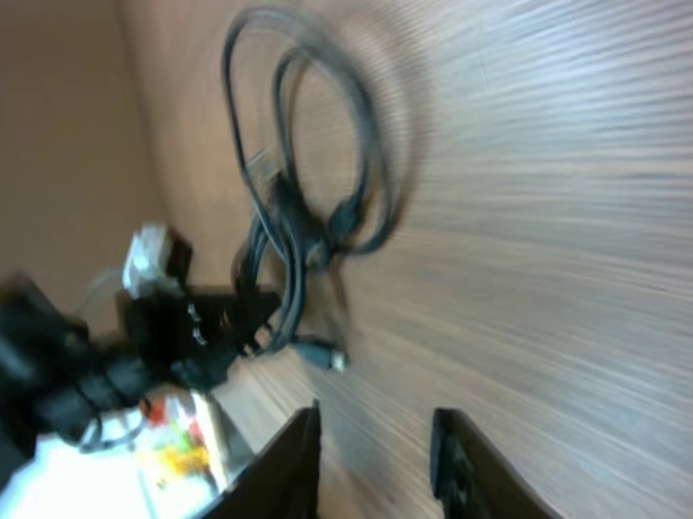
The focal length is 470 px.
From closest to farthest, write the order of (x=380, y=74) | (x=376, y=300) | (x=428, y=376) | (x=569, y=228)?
1. (x=569, y=228)
2. (x=380, y=74)
3. (x=428, y=376)
4. (x=376, y=300)

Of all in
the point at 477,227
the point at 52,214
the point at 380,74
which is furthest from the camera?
the point at 52,214

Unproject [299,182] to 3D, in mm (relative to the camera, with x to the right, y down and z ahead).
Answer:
(-32, -55, 335)

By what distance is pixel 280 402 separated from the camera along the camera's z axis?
539mm

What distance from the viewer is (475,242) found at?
19.2cm

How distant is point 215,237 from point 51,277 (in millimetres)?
419

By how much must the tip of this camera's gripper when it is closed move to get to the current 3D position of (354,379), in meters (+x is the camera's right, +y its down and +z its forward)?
(-0.001, 0.052, 0.243)

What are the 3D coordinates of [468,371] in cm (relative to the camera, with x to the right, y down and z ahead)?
(5.8, 5.3, 21.7)

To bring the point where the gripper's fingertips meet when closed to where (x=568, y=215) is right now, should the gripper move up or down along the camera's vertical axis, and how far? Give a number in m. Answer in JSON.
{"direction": "up", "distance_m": 0.049}

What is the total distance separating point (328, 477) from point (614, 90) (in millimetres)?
431

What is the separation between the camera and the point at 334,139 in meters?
0.275

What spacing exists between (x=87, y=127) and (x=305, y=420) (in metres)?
0.917

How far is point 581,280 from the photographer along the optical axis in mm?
151

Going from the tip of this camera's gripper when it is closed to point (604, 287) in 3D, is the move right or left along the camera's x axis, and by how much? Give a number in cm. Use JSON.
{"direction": "right", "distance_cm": 7.6}

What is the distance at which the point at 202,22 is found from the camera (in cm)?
43.5

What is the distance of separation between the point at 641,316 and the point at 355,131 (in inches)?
6.58

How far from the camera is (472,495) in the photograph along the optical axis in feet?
0.206

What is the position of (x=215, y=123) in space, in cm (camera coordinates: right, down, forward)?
(-13.0, -13.7, 48.1)

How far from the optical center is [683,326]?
125 millimetres

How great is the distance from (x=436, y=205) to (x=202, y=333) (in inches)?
9.01

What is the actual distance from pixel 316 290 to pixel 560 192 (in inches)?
9.19

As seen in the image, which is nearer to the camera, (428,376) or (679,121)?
(679,121)

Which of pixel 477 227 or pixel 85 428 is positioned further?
pixel 85 428

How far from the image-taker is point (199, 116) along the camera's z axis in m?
0.529

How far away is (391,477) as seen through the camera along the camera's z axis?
0.325m

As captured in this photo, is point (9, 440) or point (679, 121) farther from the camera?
point (9, 440)

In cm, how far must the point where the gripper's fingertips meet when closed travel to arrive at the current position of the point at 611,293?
9.4
